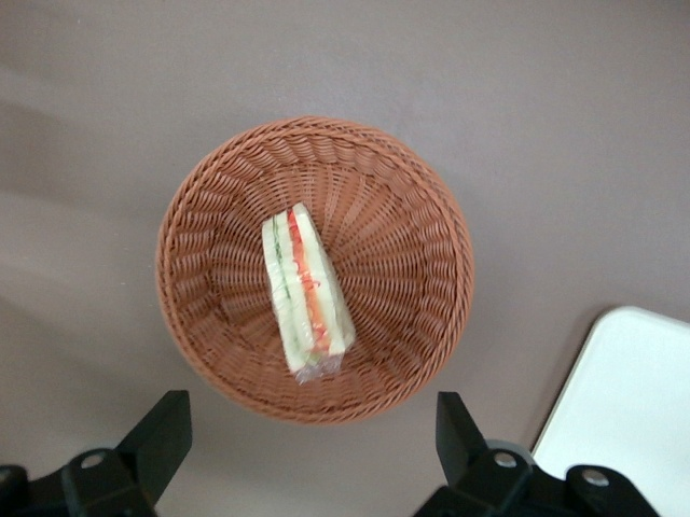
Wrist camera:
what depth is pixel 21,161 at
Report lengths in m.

Roughly 0.415 metres.

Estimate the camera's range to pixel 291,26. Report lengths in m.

Roughly 0.386 metres.

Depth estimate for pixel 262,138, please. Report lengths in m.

Roughly 0.353 metres.

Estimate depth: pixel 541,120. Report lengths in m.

Roughly 0.401 metres.

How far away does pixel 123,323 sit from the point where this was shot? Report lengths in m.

Roughly 0.453 metres.

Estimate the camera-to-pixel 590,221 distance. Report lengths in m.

Roughly 0.423 metres.

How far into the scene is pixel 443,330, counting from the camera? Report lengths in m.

Roughly 0.394 metres.

